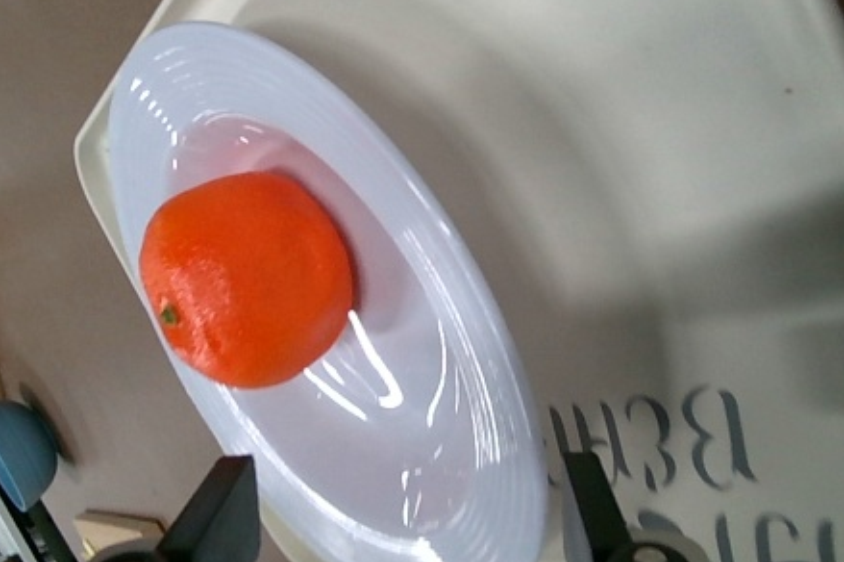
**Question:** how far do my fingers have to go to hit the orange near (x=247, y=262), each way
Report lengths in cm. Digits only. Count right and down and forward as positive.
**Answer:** -5.5, -3.5, +7.4

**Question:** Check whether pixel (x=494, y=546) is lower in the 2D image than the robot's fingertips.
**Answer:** yes

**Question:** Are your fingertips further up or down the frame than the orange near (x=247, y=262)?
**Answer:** down

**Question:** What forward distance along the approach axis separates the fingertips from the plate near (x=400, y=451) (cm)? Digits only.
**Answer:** 13.0

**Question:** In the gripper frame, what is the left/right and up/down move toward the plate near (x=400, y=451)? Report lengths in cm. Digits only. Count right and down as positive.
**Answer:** -1.1, +5.3

